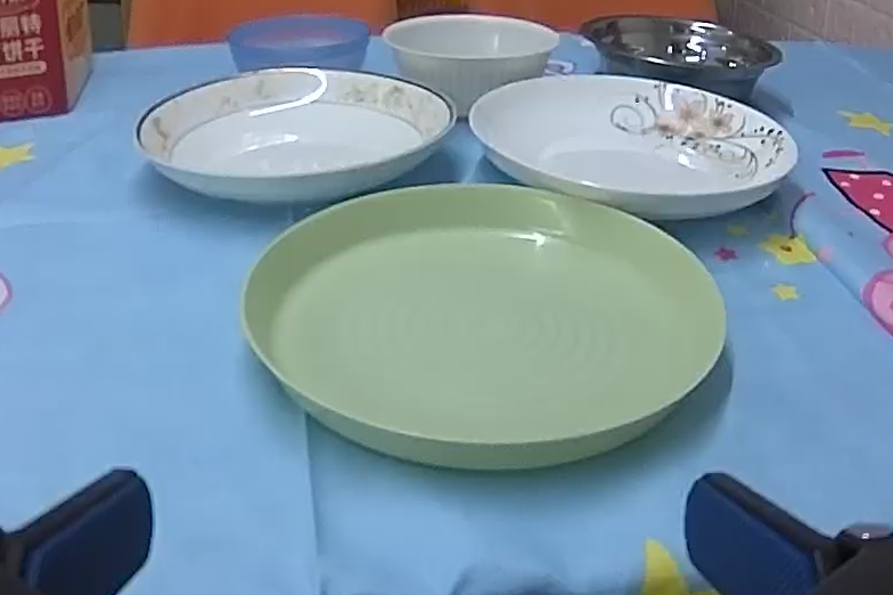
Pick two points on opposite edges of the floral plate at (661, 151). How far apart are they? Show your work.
Physical size ≈ 17.1 cm
Edges: (476, 104), (781, 181)
Apparent size = √((781 - 476)² + (181 - 104)²) = 315 px
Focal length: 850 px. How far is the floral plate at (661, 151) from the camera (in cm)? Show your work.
Distance from the camera = focal length · physical size / apparent size = 850 · 17.1 / 315 = 46.1 cm
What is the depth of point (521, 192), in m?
0.385
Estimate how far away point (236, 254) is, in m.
0.371
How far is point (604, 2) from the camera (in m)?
1.136
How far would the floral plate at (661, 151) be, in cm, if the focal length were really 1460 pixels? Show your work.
Distance from the camera = focal length · physical size / apparent size = 1460 · 17.1 / 315 = 79.3 cm
